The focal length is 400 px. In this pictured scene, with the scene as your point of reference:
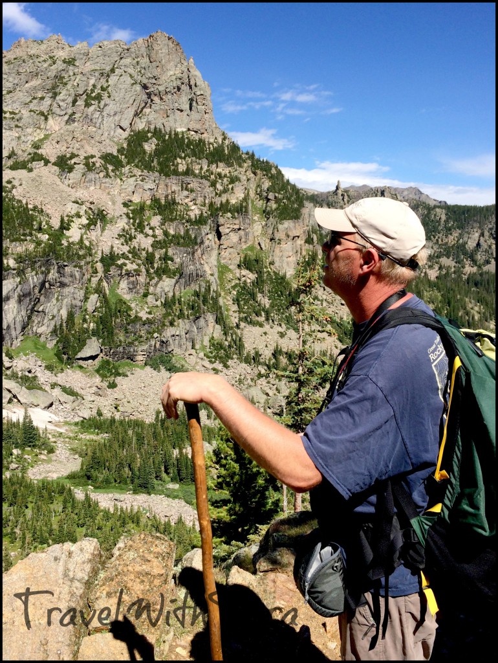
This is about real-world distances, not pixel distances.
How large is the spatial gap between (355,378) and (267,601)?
19.7 ft

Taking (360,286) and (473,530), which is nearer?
(473,530)

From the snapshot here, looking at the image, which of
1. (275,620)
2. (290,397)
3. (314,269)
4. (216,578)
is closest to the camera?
(275,620)

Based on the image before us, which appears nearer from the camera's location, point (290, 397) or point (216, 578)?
point (216, 578)

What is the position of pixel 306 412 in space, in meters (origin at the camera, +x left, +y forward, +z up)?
(-2.66, 18.36, -3.74)

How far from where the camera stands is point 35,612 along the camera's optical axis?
533 centimetres

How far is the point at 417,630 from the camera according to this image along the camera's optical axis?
7.77 ft

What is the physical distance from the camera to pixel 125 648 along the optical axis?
5.18 metres

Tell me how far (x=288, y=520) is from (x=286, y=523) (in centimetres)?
18

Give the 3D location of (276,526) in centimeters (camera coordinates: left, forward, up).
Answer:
(-63, 921, -449)

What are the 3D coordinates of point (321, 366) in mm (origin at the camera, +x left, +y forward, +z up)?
(-3309, 18141, -1603)

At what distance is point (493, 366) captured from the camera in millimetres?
2086

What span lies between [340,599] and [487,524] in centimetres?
98

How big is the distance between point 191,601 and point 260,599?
3.68 feet

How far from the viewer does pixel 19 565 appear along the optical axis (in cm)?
632

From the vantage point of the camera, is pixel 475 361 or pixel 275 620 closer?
pixel 475 361

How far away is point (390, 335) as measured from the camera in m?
2.10

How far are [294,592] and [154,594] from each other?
91.0 inches

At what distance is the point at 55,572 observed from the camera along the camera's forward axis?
240 inches

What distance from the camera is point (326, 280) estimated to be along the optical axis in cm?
268

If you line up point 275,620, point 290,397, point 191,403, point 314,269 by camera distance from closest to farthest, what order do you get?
1. point 191,403
2. point 275,620
3. point 314,269
4. point 290,397

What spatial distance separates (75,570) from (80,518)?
71372 mm

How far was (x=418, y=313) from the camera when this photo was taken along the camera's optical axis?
226cm
